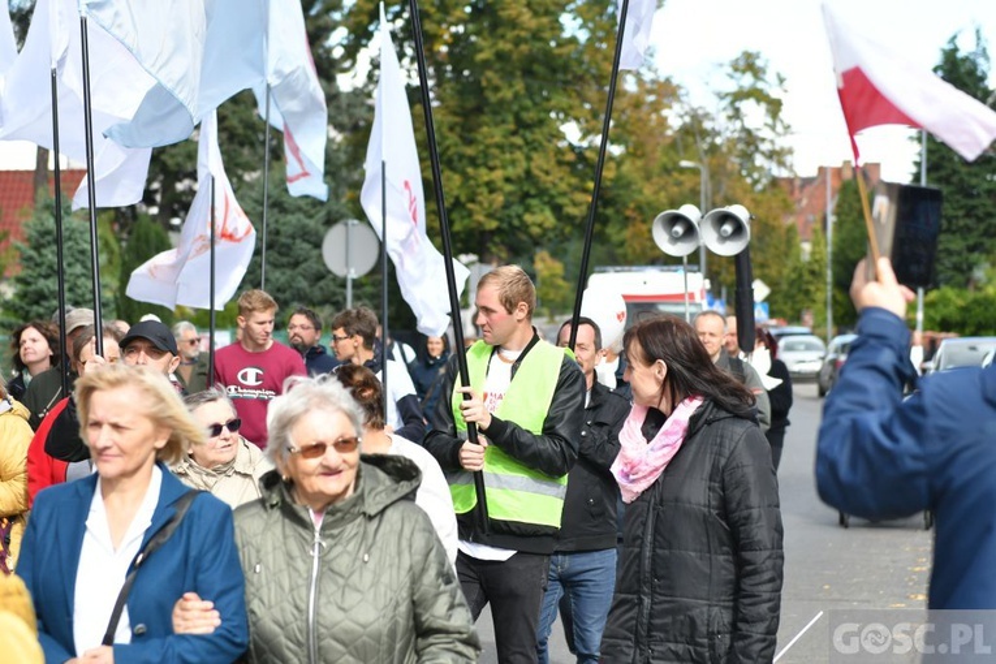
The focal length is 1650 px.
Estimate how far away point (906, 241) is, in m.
3.355
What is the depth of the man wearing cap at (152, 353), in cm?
727.3
